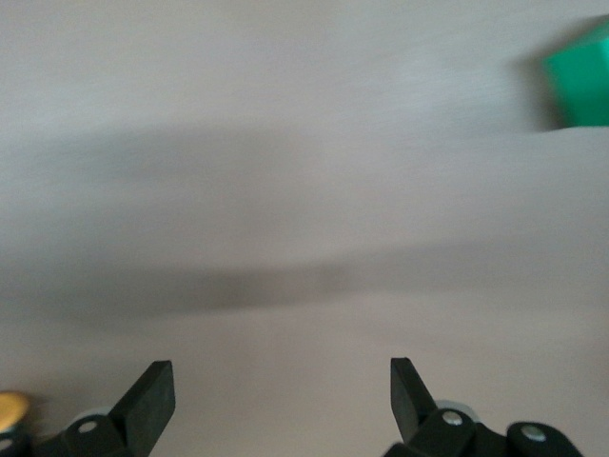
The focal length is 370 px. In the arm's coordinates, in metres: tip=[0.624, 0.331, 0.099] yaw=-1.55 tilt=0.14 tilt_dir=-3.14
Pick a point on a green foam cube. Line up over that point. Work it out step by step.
Green foam cube: at (578, 69)
Spot straight below the gripper: (290, 277)
Gap right in the picture ≈ 0.162 m
Gap up in the picture ≈ 0.132 m
Picture right, in the arm's axes = (cos(yaw), sin(yaw)) = (cos(-1.55), sin(-1.55)) = (0.021, -1.000)
Picture up, in the arm's axes = (-sin(yaw), cos(yaw)) = (1.000, 0.021)
Move = gap right * picture right + gap up * picture up = 0.162 * (0.021, -1.000) + 0.132 * (1.000, 0.021) = (0.135, -0.159) m
Target = tip + move = (0.624, 0.331) + (0.135, -0.159) = (0.759, 0.172) m
Distance to move = sqrt(0.135^2 + (-0.159)^2) = 0.209 m
Lined up already (within 0.02 m)? 0.209 >= 0.02, so no
